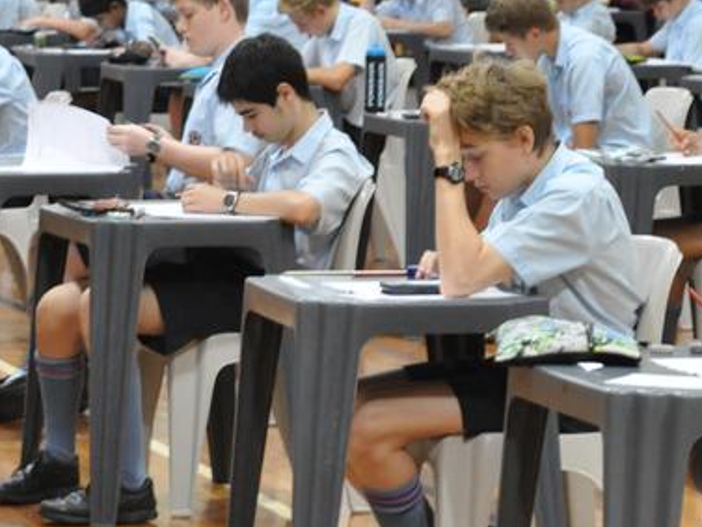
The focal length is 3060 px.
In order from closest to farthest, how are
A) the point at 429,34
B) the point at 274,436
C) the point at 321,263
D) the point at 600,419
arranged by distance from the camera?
1. the point at 600,419
2. the point at 321,263
3. the point at 274,436
4. the point at 429,34

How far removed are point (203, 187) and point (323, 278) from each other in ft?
3.58

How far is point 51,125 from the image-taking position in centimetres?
782

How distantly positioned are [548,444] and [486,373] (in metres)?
0.27

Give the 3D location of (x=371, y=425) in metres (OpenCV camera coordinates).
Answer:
(0.03, 0.27, 5.16)

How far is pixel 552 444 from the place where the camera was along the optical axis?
503 cm

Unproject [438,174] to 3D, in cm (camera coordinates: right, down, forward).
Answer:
(15, -16, 530)

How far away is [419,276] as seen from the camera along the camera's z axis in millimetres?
5621

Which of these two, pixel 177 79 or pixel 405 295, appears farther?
pixel 177 79

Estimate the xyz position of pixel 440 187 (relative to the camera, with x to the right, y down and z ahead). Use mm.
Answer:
(155, -132, 5294)

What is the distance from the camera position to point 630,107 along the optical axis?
379 inches

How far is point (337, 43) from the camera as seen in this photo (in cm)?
1185

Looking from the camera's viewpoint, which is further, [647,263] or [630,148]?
[630,148]

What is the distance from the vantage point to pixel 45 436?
7058 mm

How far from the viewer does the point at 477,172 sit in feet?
17.5

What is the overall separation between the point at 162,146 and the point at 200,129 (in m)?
0.31

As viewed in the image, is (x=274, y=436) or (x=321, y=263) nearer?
(x=321, y=263)

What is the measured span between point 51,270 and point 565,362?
288 centimetres

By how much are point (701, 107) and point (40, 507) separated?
23.3ft

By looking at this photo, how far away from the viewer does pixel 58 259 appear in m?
7.14

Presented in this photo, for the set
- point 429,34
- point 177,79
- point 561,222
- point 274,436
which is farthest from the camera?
point 429,34

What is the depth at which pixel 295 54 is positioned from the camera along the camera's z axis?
656 cm

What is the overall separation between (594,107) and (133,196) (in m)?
2.09
